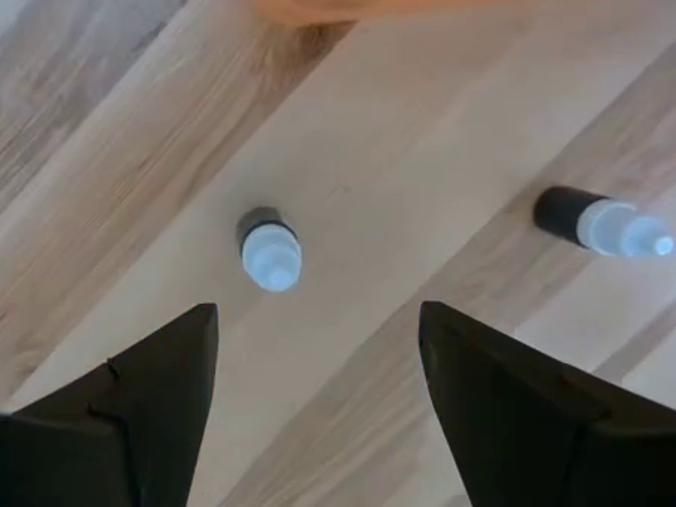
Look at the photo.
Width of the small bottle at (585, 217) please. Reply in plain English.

Measured across, the small bottle at (585, 217) comes to 0.7 in.

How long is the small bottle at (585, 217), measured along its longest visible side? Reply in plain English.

Physically, the small bottle at (585, 217) is about 1.8 in in length.

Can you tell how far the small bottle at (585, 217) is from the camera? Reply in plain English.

The camera sees the small bottle at (585, 217) at a depth of 6.4 in.

